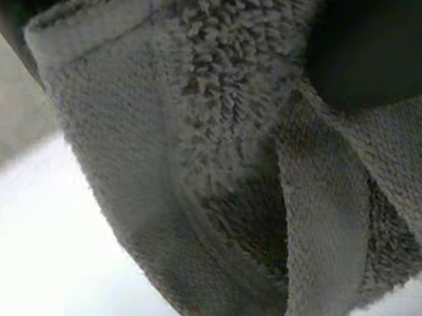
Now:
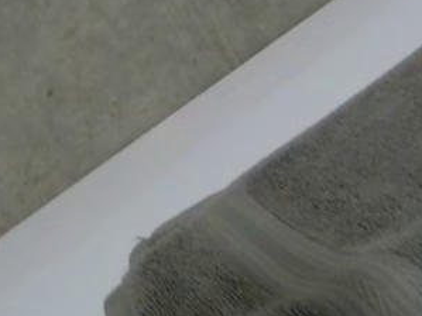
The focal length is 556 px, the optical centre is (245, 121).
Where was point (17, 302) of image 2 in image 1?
[34, 249]
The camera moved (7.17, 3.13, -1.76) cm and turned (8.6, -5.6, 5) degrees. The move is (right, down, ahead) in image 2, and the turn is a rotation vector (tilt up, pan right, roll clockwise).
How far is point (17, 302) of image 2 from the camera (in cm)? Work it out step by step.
In image 1: (34, 249)
Lens distortion: small
Corrected for the turn = (34, 249) rotated by (-8.6, 5.6, -5) degrees = (101, 351)
Parallax in x = 101 - 17 = 84 px
Pixels from centre = 101 - 245 = -144 px
Depth = (focal length · move right - pixels from centre · move ahead) / parallax = (556 · 7.17 - (-144) · (-1.76)) / 84 = (3986.52 - 253.44) / 84 = 3733.08 / 84 = 44.4 cm
